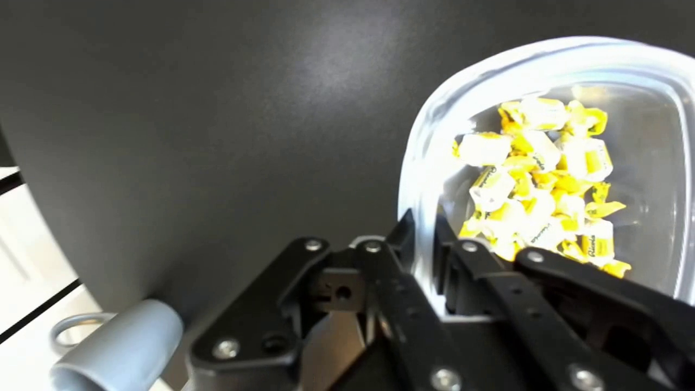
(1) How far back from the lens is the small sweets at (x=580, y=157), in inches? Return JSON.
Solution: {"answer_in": 7.6}
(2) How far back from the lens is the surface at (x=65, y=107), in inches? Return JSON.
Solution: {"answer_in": 15.1}
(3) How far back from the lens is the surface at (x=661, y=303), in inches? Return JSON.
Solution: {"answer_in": 3.9}
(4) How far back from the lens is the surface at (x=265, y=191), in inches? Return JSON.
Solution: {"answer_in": 14.1}
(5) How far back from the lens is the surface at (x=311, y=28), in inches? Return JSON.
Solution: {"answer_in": 11.0}
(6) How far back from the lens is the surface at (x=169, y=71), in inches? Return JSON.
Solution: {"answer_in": 13.0}
